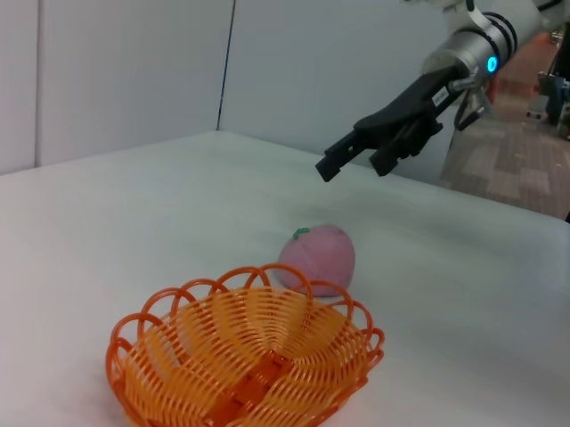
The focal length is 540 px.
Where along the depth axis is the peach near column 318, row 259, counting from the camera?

399 millimetres

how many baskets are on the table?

there is one basket.

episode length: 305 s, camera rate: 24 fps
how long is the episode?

305 s

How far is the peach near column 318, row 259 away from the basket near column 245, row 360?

111 millimetres

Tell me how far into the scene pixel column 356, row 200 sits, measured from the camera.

665 millimetres

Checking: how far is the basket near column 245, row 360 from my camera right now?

314 millimetres

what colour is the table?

the table is white.

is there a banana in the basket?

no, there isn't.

